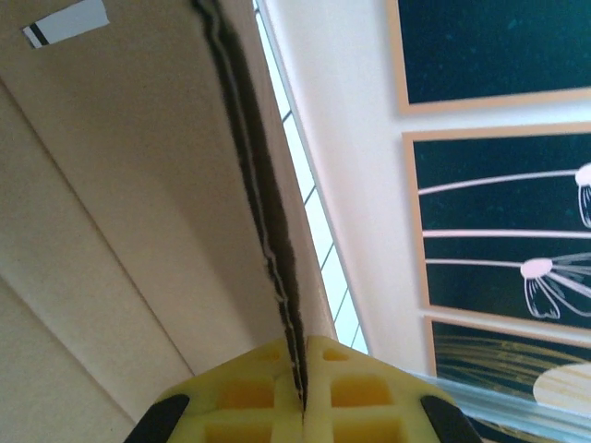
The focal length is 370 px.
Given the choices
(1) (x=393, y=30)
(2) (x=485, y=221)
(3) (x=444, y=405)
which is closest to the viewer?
(3) (x=444, y=405)

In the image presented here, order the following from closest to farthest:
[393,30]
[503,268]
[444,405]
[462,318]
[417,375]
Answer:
[444,405] < [393,30] < [503,268] < [462,318] < [417,375]

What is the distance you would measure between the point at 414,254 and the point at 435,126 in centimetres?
20.4

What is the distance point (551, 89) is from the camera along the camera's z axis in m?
0.316

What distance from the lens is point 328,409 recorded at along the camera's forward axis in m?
0.061

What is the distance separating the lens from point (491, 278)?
1.630ft

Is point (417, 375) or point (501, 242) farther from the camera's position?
point (417, 375)

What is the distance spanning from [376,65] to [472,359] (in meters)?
0.550

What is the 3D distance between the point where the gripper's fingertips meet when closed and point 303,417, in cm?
3.4

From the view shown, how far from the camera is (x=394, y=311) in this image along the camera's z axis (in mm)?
640

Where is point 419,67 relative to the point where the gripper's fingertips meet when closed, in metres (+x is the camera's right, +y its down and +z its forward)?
(0.119, -0.183, 0.252)

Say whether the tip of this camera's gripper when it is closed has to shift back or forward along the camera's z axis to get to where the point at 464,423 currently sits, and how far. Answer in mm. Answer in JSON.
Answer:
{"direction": "back", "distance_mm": 37}

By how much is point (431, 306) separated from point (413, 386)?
57.2cm

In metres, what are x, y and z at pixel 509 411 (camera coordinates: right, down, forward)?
(0.407, 0.355, 0.683)

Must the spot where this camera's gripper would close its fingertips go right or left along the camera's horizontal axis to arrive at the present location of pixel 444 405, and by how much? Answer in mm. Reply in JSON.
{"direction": "right", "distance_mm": 24}

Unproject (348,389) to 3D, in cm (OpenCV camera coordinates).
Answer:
(1.1, 3.3, 7.2)

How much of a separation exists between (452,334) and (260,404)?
2.086 ft

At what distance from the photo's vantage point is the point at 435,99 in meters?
0.360

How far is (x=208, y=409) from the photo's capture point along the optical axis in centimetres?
6.1

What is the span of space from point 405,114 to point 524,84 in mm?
107

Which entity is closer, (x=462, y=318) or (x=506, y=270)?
(x=506, y=270)

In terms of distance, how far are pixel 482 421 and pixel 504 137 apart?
596mm

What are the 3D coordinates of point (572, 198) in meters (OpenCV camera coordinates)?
(0.290, -0.026, 0.376)

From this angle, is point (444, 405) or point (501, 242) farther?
point (501, 242)

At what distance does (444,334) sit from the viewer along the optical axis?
632 millimetres

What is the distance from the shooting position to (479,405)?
705mm

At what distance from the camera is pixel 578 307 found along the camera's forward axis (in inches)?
18.62
